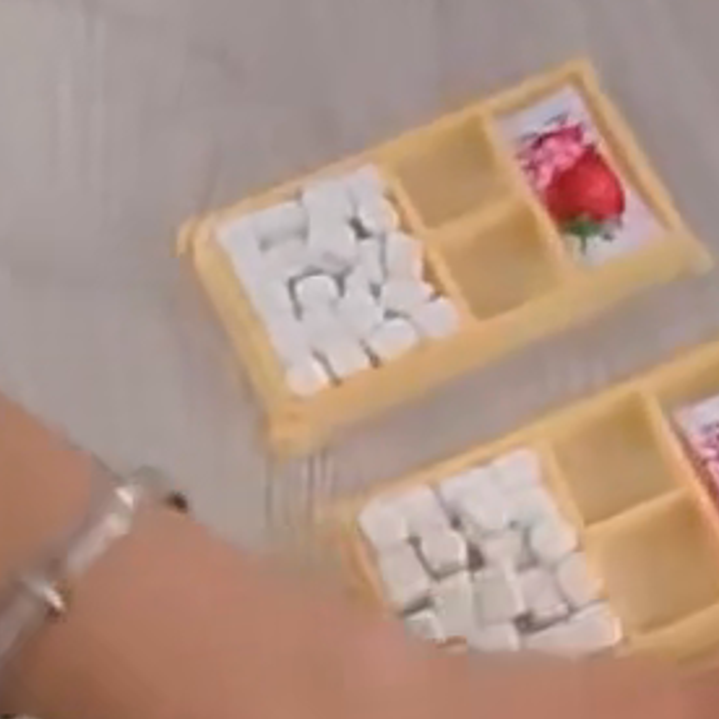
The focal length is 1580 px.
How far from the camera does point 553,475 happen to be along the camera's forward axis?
43.2cm

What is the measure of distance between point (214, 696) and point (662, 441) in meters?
0.162

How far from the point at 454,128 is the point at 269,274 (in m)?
0.072

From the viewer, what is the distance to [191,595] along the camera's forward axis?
1.107 feet

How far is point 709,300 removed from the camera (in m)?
0.458

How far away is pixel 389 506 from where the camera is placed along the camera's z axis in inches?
16.64

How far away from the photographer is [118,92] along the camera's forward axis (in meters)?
0.499

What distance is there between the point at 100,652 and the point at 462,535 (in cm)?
12.9

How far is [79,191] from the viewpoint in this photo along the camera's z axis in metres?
0.484

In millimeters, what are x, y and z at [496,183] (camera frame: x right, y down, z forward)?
(41, -52, 464)

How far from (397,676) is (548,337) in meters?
0.136

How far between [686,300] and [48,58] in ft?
0.701

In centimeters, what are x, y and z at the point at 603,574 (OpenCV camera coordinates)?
(6.5, 5.7, 41.6)

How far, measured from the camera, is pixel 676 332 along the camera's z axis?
45.3 cm

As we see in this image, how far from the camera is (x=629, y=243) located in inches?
18.18

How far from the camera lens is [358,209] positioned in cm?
46.4

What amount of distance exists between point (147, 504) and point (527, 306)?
0.503 feet

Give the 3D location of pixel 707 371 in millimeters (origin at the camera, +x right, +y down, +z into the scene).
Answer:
(99, 3, 441)
